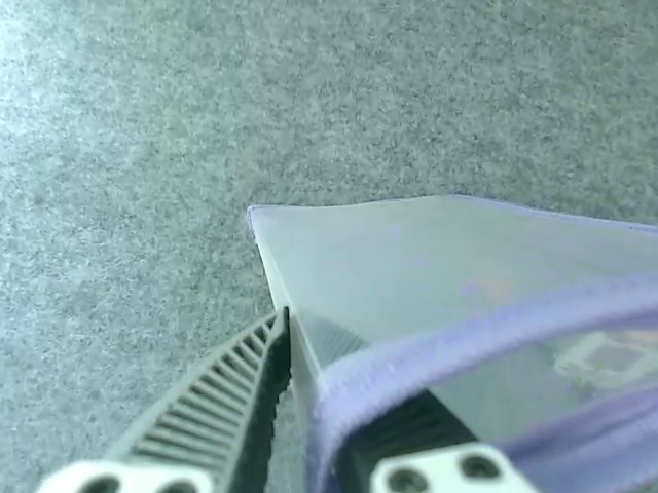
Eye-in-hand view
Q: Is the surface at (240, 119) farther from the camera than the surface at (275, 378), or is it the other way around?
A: the surface at (240, 119)
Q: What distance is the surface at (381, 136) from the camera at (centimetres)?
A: approx. 30.5 cm
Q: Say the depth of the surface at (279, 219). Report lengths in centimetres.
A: approx. 26.6 cm
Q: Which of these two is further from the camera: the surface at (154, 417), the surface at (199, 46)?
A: the surface at (199, 46)
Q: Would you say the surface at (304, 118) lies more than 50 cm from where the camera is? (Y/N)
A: N
